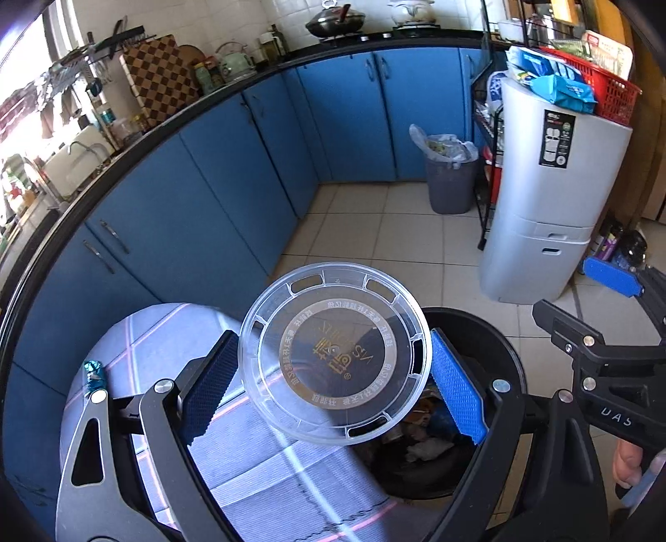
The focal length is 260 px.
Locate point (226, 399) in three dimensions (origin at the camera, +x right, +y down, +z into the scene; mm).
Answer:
(-100, 124, 207)

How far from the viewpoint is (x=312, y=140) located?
1261 millimetres

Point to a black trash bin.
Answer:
(499, 346)

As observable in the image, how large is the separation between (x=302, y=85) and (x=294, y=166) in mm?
422

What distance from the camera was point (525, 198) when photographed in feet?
1.590

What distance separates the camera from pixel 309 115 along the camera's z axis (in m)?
1.143

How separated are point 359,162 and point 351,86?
43.4 centimetres

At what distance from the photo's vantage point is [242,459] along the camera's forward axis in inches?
6.56

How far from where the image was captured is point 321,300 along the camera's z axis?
0.432 ft

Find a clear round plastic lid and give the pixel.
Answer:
[333, 355]

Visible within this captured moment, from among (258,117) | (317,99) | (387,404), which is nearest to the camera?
(387,404)

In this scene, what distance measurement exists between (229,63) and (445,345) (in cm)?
155.4

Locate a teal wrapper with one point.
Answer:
[94, 373]

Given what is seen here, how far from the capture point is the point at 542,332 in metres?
0.657

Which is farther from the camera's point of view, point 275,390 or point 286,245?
point 286,245

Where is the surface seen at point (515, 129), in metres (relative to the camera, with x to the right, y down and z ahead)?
(0.418, -0.317, 0.410)

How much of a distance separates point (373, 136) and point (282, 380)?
4.182ft

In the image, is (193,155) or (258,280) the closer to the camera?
(193,155)

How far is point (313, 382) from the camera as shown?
112 mm

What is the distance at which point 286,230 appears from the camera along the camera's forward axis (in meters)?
1.194

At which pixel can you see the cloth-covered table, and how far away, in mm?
(145,333), 287 mm
